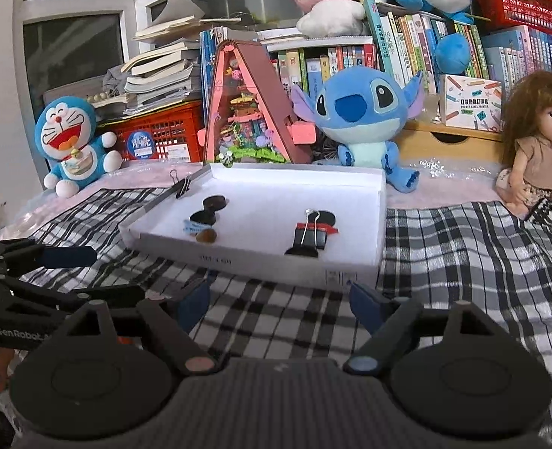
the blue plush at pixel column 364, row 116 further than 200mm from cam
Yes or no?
Yes
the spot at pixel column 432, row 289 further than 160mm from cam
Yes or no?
Yes
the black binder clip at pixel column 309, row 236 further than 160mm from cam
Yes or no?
Yes
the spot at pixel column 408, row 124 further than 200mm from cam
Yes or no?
Yes
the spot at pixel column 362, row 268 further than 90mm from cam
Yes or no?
Yes
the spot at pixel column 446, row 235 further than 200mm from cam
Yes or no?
Yes
